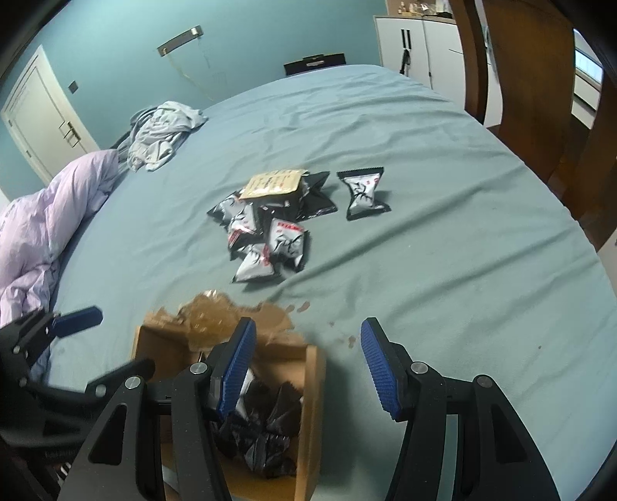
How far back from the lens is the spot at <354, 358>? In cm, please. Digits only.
20.2

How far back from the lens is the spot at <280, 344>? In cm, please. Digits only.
16.4

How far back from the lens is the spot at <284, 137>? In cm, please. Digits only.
41.3

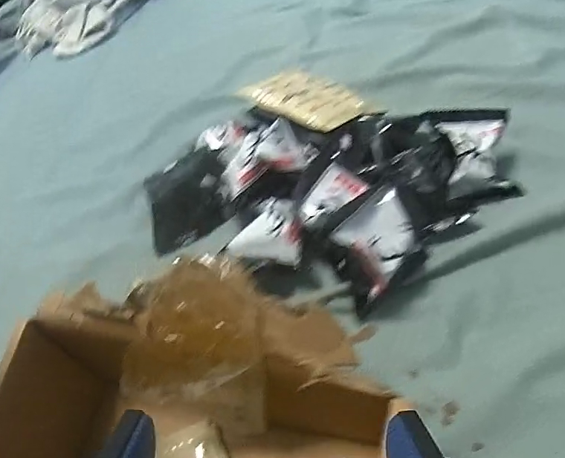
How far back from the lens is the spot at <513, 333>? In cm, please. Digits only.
20.4

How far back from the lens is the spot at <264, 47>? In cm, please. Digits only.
43.9

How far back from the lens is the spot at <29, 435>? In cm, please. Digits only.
17.5

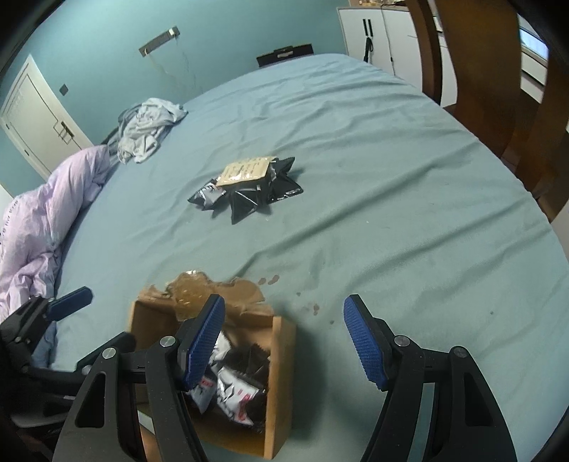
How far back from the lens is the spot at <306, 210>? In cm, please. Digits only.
27.9

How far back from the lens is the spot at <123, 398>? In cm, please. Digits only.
4.8

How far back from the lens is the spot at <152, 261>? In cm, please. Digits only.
31.9

